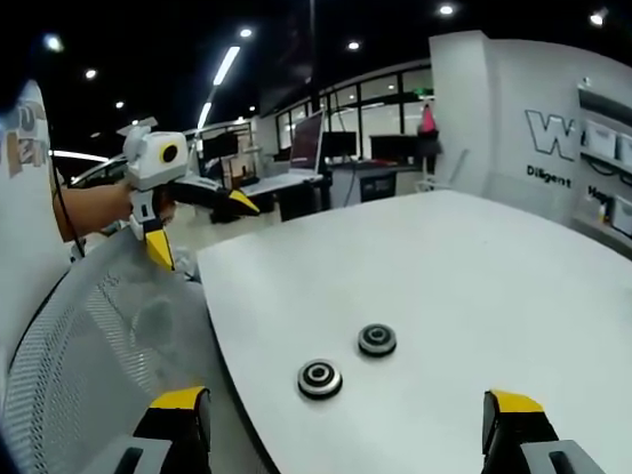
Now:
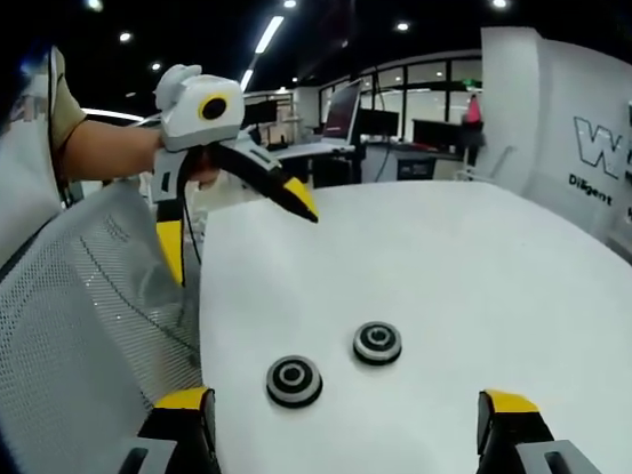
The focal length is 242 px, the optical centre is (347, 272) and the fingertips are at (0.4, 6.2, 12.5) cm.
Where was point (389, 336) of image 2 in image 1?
[385, 333]
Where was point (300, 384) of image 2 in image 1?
[325, 379]
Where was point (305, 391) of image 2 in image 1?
[330, 384]
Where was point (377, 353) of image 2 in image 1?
[378, 347]
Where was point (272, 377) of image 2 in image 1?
[302, 376]
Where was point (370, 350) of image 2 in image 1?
[372, 345]
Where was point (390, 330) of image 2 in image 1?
[385, 329]
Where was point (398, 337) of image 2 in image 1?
[392, 333]
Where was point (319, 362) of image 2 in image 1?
[333, 362]
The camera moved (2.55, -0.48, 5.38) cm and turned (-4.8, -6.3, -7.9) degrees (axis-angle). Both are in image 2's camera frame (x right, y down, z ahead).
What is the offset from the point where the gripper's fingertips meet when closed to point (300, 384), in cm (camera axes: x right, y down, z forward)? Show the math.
Same point in image 1: (325, 379)
Lens distortion: small
Without the rotation = (325, 379) rotated by (4.8, 6.3, 7.9) degrees = (339, 353)
Disparity in x = 339 - 300 = 39 px
Pixels from centre = 339 - 347 = -8 px
Depth = (focal length · move right - pixels from centre · move ahead) / disparity = (242 · 2.55 - (-8) · 5.38) / 39 = (617.1 - (-43.04)) / 39 = 660.14 / 39 = 16.9 cm
Right of the camera ≈ -3.6 cm
Down from the camera ≈ 8.6 cm
From the fingertips = (right, down, depth) - fingertips = (-3.6, 8.6, 16.9) - (0.4, 6.2, 12.5) = (-4.0, 2.4, 4.4) cm
Is that point where the fingertips would close? no
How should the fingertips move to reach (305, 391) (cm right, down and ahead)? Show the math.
Same point in image 1: (330, 384)
Lens distortion: noticeable, but triangulation still works here
Without the rotation = (330, 384) rotated by (4.8, 6.3, 7.9) degrees = (343, 358)
Disparity in x = 343 - 305 = 38 px
Pixels from centre = 343 - 347 = -4 px
Depth = (focal length · move right - pixels from centre · move ahead) / disparity = (242 · 2.55 - (-4) · 5.38) / 38 = (617.1 - (-21.52)) / 38 = 638.62 / 38 = 16.8 cm
Right of the camera ≈ -3.2 cm
Down from the camera ≈ 9.1 cm
From the fingertips = (right, down, depth) - fingertips = (-3.2, 9.1, 16.8) - (0.4, 6.2, 12.5) = (-3.6, 2.9, 4.3) cm
Is that point where the fingertips would close? no
